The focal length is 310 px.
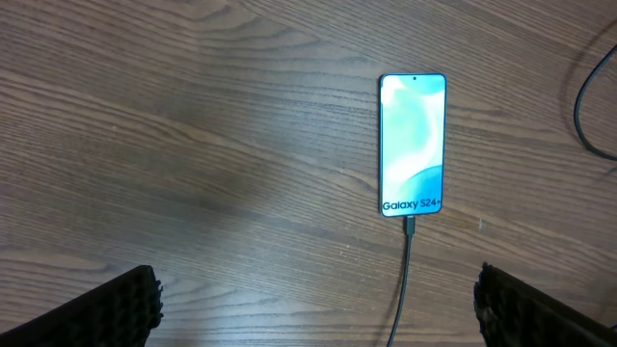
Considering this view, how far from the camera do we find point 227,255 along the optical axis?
1.121ft

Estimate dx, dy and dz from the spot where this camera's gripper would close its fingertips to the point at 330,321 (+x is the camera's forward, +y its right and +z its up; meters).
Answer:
(0.281, 0.026, -0.144)

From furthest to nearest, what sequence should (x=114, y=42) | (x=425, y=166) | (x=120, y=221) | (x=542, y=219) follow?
(x=542, y=219) > (x=425, y=166) > (x=120, y=221) > (x=114, y=42)

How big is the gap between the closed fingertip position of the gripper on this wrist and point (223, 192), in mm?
251

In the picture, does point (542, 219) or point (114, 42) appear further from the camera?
point (542, 219)

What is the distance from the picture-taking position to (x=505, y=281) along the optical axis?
8.0 cm

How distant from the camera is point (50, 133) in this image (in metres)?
0.294

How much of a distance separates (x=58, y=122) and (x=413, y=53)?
36.2cm

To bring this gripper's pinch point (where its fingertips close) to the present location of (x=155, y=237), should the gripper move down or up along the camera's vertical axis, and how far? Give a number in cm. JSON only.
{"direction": "down", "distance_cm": 3.3}

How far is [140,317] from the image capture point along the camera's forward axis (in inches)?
3.45

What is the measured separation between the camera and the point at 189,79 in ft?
1.002

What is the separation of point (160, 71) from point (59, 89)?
9.2cm

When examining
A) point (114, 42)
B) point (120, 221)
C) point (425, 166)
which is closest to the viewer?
point (114, 42)

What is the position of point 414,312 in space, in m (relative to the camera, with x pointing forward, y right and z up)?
(0.393, 0.132, -0.175)

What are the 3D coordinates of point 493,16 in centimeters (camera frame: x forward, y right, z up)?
(34.5, 20.5, 17.5)

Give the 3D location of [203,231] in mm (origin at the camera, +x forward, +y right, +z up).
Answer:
(333, -112, -61)

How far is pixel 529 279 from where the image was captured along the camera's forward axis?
1.358 ft

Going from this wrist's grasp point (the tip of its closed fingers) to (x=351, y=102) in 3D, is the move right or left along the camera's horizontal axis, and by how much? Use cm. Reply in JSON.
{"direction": "right", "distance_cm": 4.6}

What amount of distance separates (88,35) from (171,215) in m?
0.185

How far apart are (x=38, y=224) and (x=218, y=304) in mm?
197

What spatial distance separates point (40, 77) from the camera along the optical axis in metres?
0.285

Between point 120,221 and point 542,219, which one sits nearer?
point 120,221

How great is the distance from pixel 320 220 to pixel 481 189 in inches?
7.93

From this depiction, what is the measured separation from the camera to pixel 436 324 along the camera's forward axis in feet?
1.318

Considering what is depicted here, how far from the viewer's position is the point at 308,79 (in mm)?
324

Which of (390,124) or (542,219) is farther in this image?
(542,219)

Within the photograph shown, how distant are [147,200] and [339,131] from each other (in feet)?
0.693
